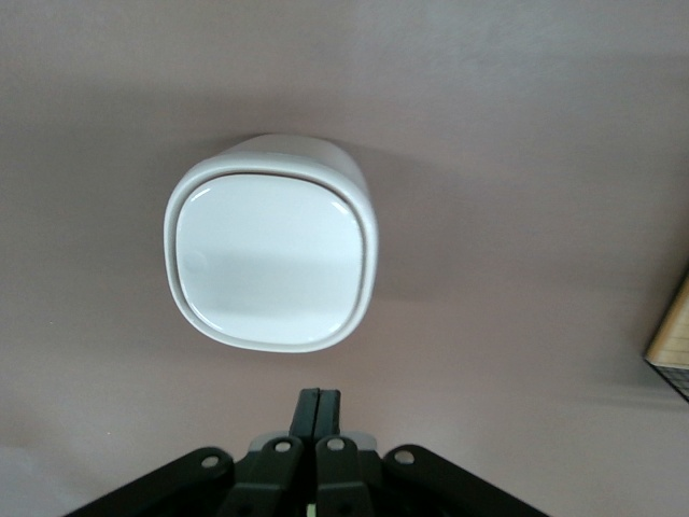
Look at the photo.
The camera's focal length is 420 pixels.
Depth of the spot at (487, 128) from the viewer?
13.8 in.

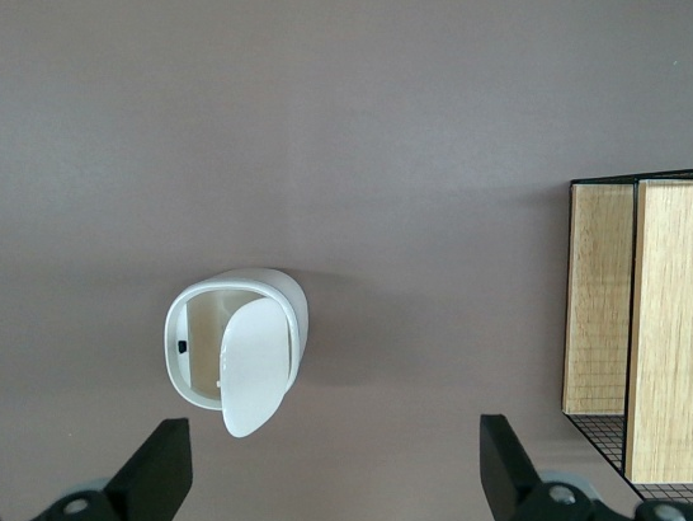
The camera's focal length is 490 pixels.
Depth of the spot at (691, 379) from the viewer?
17.0 in.

